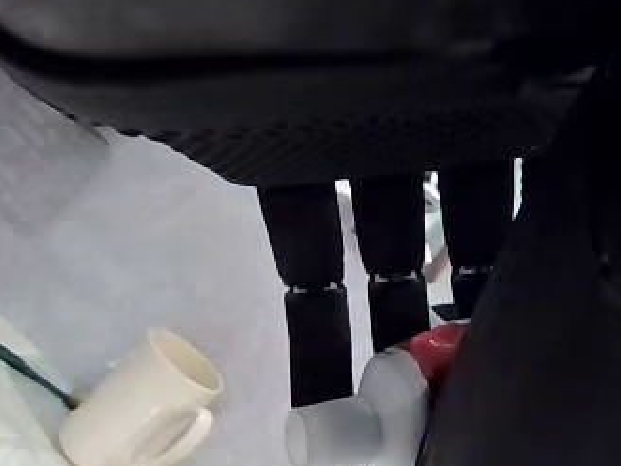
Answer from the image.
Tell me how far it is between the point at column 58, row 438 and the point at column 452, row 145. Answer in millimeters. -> 563
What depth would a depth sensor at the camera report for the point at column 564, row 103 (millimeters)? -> 59
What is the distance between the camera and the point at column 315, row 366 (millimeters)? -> 149
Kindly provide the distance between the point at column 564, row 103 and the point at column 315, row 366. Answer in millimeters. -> 105
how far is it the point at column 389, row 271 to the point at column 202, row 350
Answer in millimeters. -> 460
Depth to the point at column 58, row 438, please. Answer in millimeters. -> 548
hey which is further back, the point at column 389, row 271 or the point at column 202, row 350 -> point at column 202, row 350
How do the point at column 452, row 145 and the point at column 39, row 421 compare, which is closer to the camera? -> point at column 452, row 145
